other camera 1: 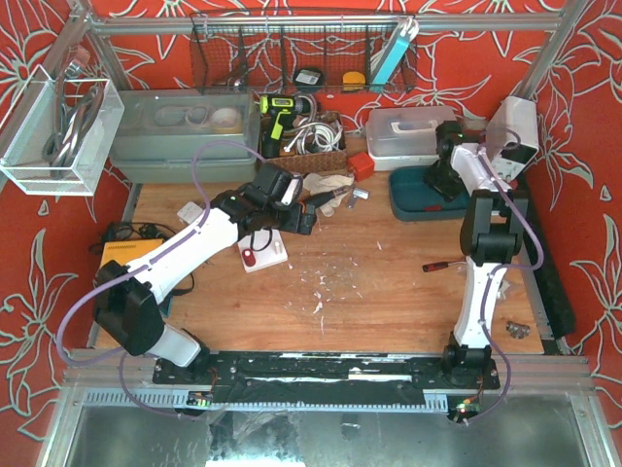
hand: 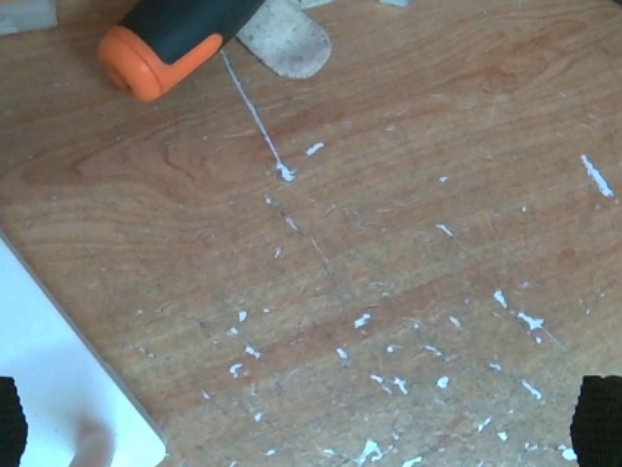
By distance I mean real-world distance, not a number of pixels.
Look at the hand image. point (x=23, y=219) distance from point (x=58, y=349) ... 6.0 centimetres
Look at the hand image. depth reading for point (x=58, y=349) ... 22.8 centimetres
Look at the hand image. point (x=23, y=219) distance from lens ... 24.4 centimetres
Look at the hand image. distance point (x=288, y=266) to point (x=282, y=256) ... 0.6 centimetres
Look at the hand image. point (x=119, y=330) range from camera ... 24.9 centimetres
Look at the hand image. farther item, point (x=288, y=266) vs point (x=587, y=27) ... Point (x=587, y=27)
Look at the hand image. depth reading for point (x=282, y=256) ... 26.9 centimetres
